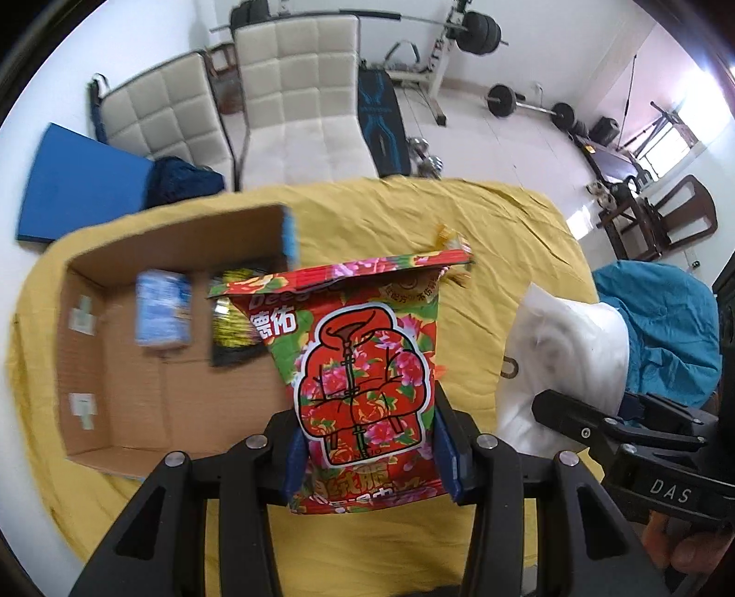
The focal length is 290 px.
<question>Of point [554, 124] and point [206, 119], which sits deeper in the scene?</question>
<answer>point [554, 124]</answer>
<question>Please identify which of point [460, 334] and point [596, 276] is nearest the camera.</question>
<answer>point [460, 334]</answer>
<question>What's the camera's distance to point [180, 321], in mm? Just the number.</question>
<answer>290</answer>
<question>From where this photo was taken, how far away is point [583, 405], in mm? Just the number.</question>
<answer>100</answer>
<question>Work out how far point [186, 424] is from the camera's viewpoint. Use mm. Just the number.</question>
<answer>272</answer>
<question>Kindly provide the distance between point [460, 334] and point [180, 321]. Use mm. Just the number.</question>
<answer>352</answer>
